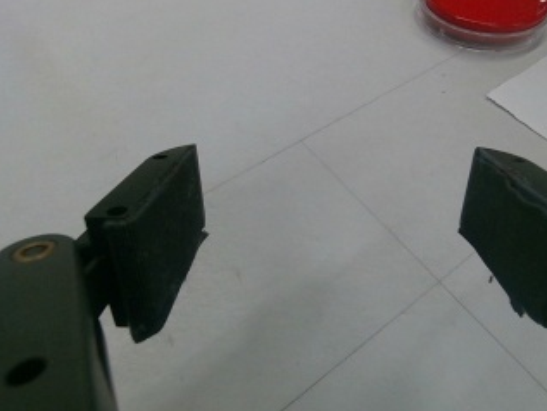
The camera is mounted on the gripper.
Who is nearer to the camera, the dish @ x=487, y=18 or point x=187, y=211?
Point x=187, y=211
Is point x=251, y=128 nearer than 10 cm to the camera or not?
No
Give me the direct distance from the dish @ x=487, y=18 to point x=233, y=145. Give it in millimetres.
165 mm
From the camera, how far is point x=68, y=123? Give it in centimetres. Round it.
20 cm
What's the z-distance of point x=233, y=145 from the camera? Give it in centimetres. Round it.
18 cm
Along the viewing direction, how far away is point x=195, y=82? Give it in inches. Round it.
8 in
